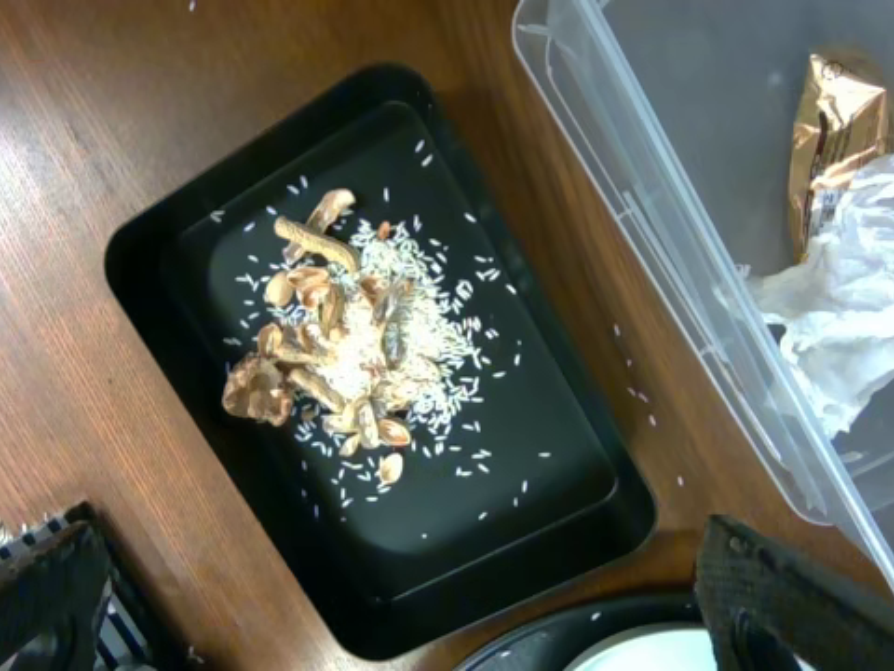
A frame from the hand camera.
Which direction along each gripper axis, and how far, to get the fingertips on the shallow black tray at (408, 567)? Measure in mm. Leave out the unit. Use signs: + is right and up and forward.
[+1, -213, +195]
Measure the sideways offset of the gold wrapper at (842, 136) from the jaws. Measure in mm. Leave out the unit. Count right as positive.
+197
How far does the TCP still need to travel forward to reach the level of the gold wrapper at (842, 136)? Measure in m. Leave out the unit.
0.212
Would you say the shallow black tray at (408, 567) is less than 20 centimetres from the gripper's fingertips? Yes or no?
no
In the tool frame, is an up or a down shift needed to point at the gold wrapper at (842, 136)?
up
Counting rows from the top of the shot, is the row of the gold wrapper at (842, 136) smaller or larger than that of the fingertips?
smaller
